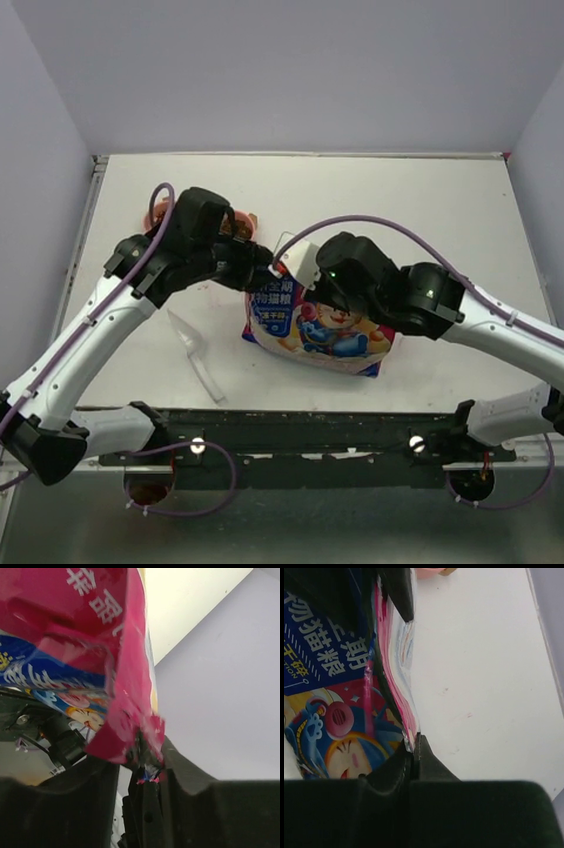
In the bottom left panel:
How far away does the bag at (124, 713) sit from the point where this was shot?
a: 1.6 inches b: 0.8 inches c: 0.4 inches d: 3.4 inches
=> d
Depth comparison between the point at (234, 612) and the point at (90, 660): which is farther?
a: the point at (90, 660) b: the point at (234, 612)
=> b
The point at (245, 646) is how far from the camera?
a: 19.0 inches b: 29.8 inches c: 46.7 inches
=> b
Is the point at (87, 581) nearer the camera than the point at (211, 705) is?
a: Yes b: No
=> a
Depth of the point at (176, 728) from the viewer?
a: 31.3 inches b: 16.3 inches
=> a
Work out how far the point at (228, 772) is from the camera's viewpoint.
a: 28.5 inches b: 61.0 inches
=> a
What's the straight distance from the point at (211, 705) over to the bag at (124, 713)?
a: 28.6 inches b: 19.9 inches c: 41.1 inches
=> a
